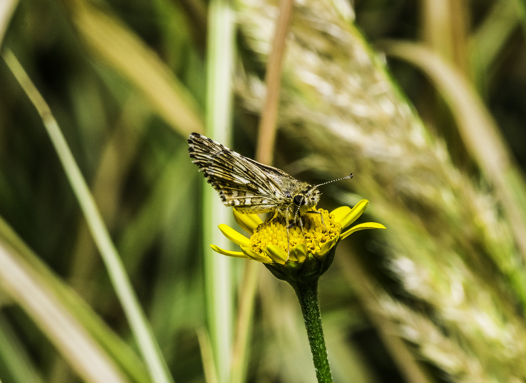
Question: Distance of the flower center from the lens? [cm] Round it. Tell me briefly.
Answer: Estimated at 6cm.

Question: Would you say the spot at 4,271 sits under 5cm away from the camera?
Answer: no

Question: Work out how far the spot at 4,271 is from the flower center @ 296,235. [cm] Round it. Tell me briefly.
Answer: approx 4cm

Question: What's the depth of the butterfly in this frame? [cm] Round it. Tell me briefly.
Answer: Roughly 6cm.

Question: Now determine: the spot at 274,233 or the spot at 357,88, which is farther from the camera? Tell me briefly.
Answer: The spot at 357,88, by depth.

